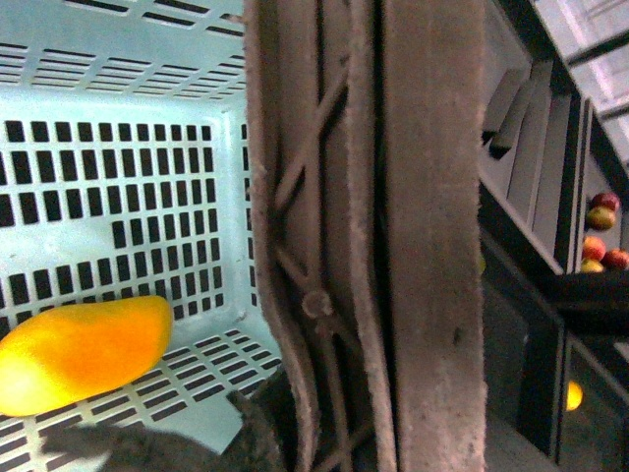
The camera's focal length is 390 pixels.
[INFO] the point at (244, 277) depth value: 37.0 cm
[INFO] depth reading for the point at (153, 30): 18.6 cm
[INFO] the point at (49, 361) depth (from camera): 23.7 cm
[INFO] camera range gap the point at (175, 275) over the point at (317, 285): 25.8 cm
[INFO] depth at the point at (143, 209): 31.0 cm
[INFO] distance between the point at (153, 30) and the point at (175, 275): 20.2 cm
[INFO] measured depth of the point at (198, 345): 33.8 cm
